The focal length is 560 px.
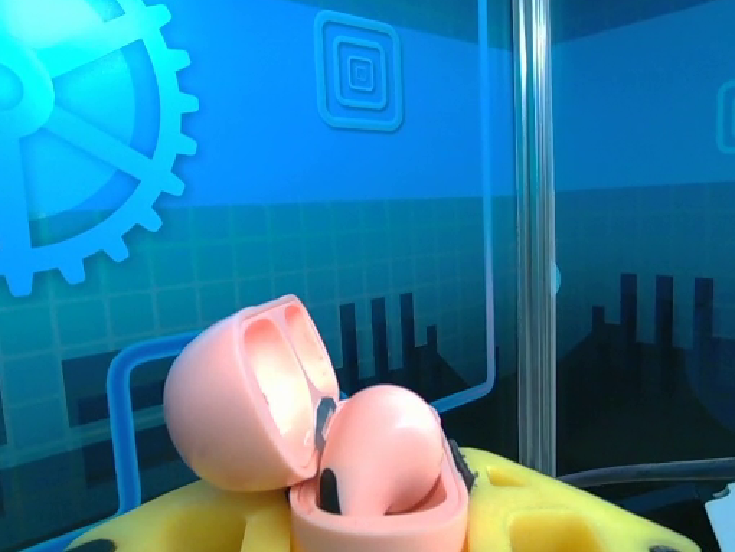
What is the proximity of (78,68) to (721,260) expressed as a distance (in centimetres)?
65.1

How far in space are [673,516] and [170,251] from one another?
40.6 cm

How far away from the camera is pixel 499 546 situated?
6.5cm

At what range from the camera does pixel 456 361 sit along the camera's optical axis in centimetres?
70.7

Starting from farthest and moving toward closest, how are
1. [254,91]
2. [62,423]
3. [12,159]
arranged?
[254,91]
[62,423]
[12,159]

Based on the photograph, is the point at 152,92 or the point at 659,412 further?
the point at 659,412

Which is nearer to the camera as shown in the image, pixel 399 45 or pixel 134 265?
pixel 134 265

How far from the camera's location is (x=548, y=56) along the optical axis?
72.7 cm

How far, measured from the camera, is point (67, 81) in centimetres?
41.5

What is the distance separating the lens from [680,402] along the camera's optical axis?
0.659m

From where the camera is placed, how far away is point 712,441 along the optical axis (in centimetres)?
63.6

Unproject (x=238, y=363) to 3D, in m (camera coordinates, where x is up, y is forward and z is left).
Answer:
(-0.011, 0.069, 0.016)

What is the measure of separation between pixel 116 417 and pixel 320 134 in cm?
31.8

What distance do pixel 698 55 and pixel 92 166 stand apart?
61.7 centimetres

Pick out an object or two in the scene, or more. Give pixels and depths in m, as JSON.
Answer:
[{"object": "open case", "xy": [379, 545], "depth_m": 0.064}]

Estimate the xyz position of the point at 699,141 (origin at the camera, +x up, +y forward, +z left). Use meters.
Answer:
(0.148, 0.612, -0.367)

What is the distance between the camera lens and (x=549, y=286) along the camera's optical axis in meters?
0.760

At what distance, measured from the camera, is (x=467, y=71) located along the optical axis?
690mm
